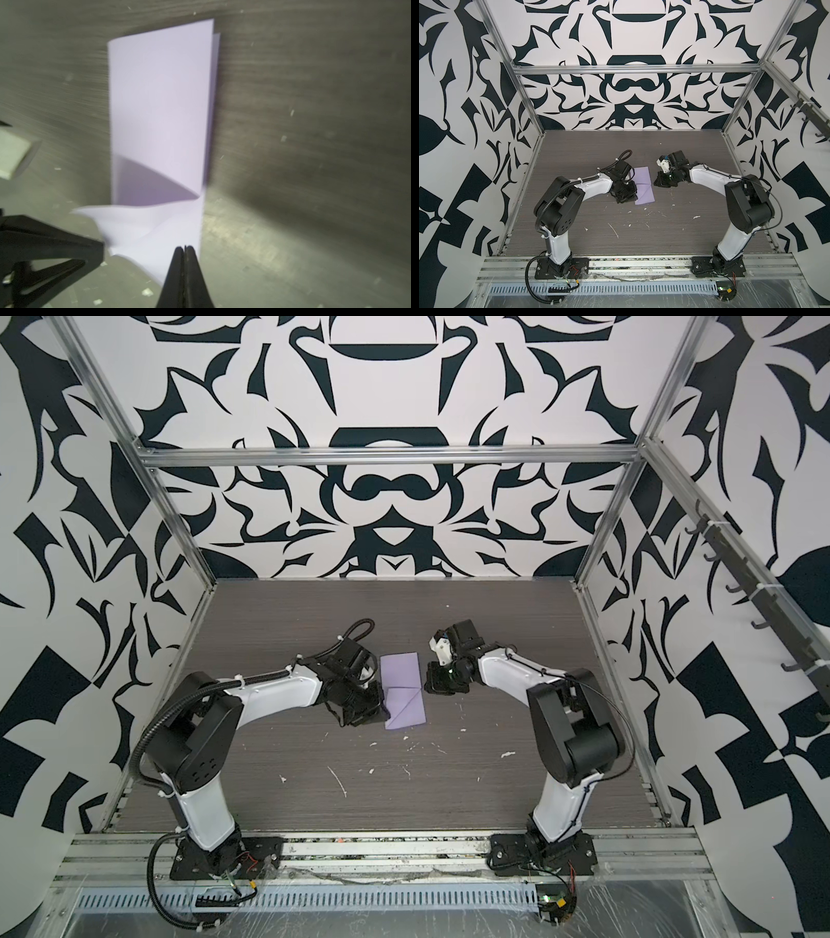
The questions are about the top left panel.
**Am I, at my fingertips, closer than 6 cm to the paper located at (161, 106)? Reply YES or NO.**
NO

